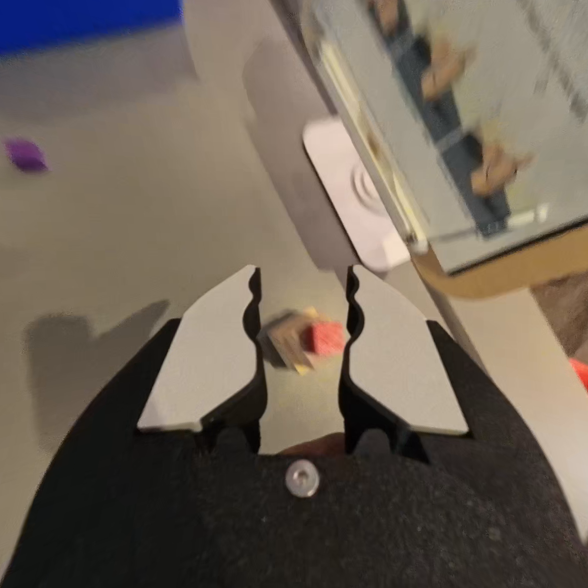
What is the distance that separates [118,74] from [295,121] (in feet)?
0.729

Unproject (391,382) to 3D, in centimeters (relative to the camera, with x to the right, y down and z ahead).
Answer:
(2.6, 2.3, 7.1)

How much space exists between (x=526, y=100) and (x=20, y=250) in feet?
1.507

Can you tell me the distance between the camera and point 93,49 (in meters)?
0.337

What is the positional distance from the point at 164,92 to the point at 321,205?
244mm

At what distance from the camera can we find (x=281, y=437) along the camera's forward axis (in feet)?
1.035

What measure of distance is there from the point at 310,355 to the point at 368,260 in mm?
184

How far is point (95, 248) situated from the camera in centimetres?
30.5

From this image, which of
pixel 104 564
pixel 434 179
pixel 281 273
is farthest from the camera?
pixel 281 273

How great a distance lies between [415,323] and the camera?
89 mm

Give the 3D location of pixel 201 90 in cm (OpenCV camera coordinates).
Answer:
(-12.0, -26.9, 36.2)

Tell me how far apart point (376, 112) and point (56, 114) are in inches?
13.81

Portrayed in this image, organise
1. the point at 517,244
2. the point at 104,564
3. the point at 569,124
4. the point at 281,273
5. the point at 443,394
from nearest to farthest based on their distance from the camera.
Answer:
1. the point at 104,564
2. the point at 443,394
3. the point at 569,124
4. the point at 517,244
5. the point at 281,273

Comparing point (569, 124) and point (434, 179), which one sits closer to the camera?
point (569, 124)

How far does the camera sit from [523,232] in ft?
0.673

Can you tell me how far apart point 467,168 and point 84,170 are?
1.275 feet

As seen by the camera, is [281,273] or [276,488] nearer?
[276,488]

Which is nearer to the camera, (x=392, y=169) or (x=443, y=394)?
(x=443, y=394)

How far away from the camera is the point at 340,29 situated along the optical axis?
0.244 metres

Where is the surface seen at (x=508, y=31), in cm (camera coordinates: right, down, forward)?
(14.6, -17.8, 17.6)

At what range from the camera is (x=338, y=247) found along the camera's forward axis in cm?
37.3

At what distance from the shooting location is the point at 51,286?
0.290 metres

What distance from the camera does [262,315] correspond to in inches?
13.17
